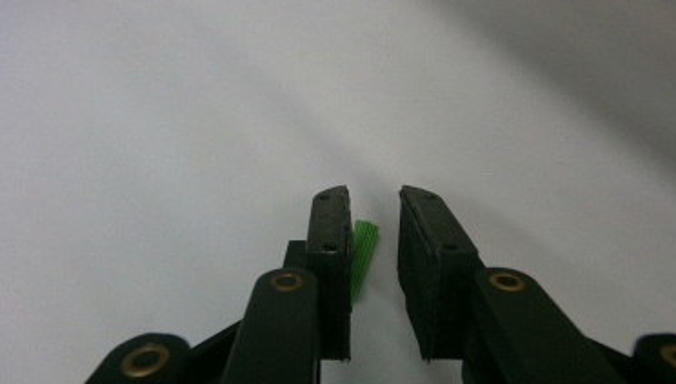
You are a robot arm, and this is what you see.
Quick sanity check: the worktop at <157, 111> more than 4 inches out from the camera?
yes

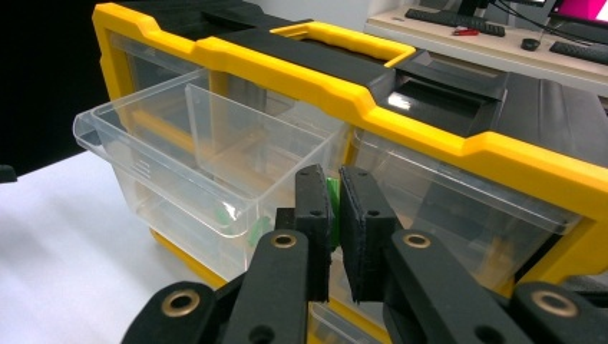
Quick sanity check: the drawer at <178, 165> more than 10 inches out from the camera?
no

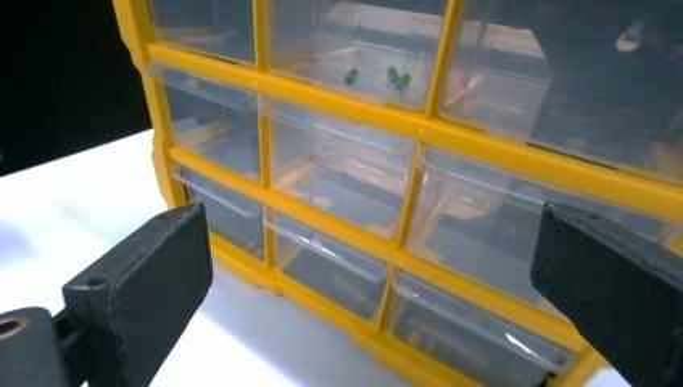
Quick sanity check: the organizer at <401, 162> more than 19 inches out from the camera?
no

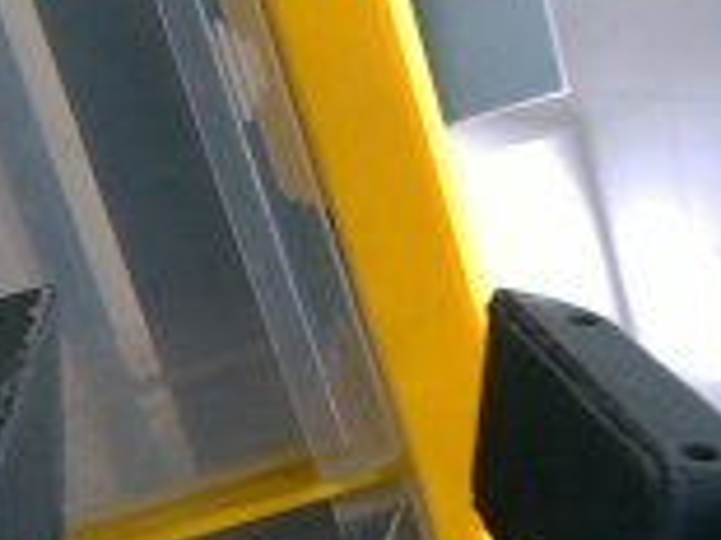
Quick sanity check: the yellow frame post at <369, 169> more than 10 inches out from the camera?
no

